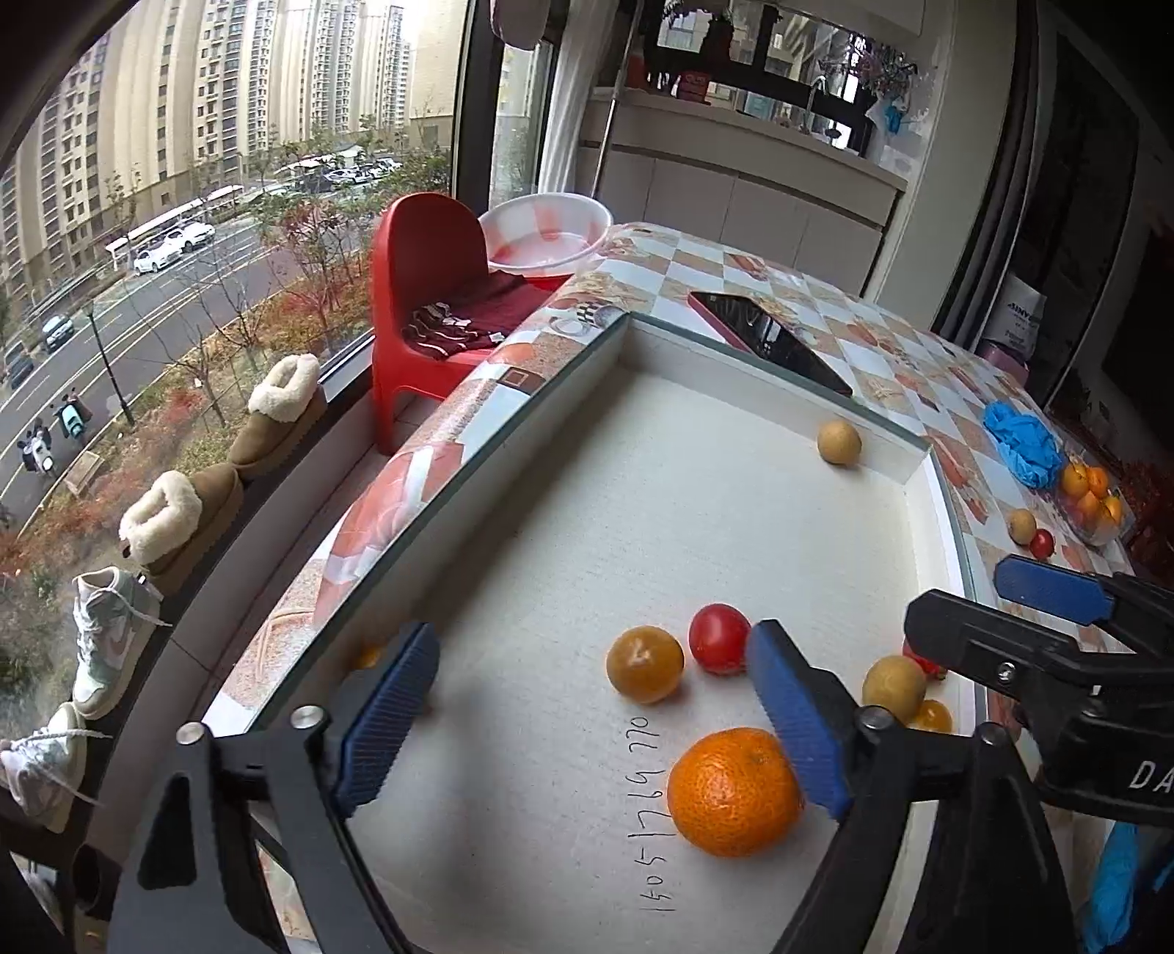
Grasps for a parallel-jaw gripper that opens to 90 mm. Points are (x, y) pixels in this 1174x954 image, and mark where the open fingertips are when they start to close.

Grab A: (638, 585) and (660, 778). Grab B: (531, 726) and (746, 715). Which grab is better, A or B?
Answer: A

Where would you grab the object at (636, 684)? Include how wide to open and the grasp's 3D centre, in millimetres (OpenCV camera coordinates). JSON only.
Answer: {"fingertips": [[581, 635], [697, 712]], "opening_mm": 45, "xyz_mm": [14, 54, 134]}

